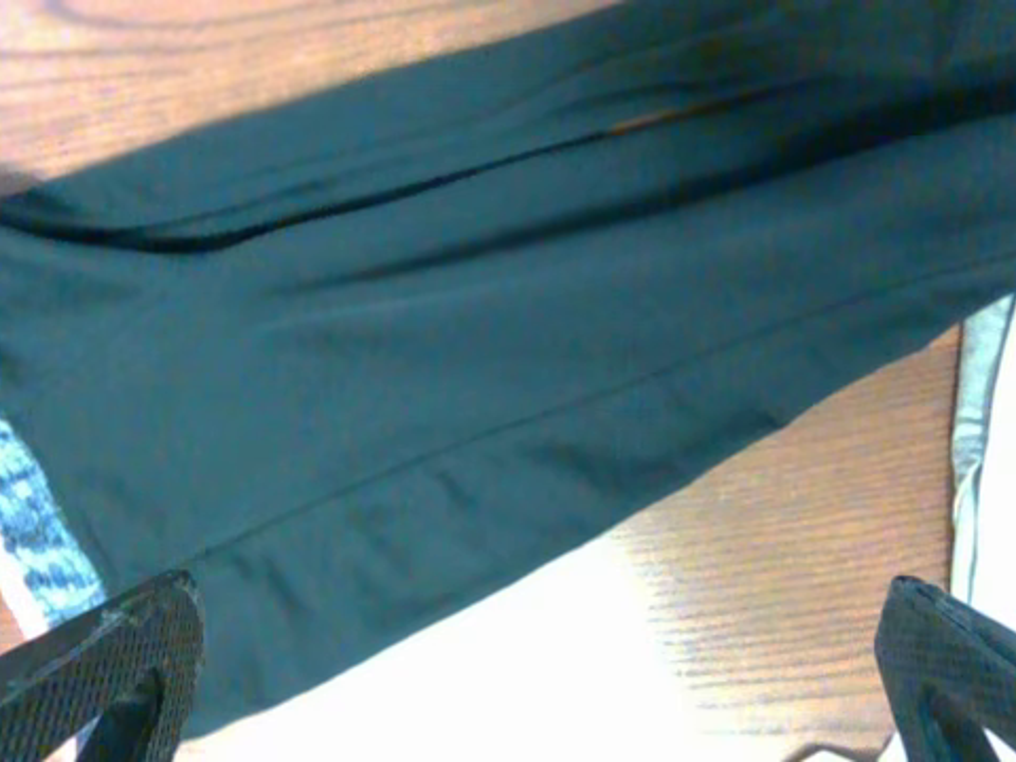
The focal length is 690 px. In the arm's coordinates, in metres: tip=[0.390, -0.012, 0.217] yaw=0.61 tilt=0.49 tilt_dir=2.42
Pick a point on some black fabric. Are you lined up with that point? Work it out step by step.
Black fabric: pixel (377, 331)
Where the gripper would land: (601, 475)
Offset right in the picture ≈ -0.107 m
Offset up in the picture ≈ 0.066 m
Picture right, in the arm's axes = (cos(yaw), sin(yaw)) = (cos(0.61), sin(0.61)) = (0.820, 0.573)
Picture up, in the arm's axes = (-sin(yaw), cos(yaw)) = (-0.573, 0.820)
Move = offset right × picture right + offset up × picture up = -0.107 × (0.820, 0.573) + 0.066 × (-0.573, 0.820) = (-0.126, -0.007) m
Target = tip + move = (0.390, -0.012) + (-0.126, -0.007) = (0.264, -0.019) m
Length of the move = √((-0.126)² + (-0.007)²) = 0.126 m
Lined up (within 0.02 m)? 0.126 ≥ 0.02, so no
